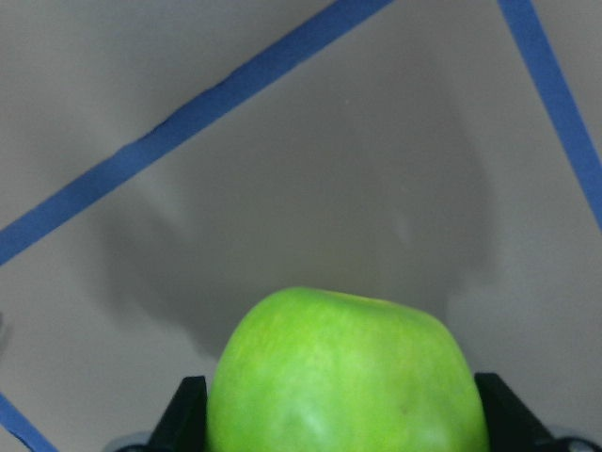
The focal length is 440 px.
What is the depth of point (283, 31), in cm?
14.3
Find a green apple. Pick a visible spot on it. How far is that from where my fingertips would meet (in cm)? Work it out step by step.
Where the fingertips would meet: pixel (337, 384), depth ≈ 16.0 cm
Green apple: pixel (323, 371), depth ≈ 12.5 cm
Forward = object depth - fingertip depth = 12.5 - 16.0 = -3.5 cm
Right of the fingertips ≈ -0.7 cm
Down from the fingertips ≈ -1.6 cm
Distance = √(forward² + right² + down²) = √((-3.5)² + (-0.7)² + (-1.6)²) = 3.9 cm
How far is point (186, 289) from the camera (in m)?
0.165
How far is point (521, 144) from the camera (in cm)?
15.7
